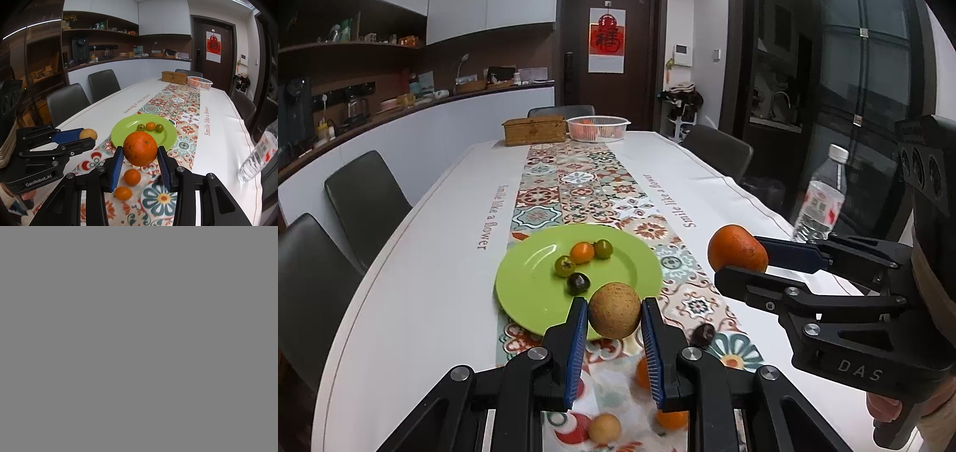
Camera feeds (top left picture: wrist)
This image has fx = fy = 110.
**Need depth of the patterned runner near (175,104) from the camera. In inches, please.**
22.5in

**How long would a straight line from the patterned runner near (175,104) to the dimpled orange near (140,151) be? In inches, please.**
20.6in

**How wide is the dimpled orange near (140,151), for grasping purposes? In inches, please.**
1.4in

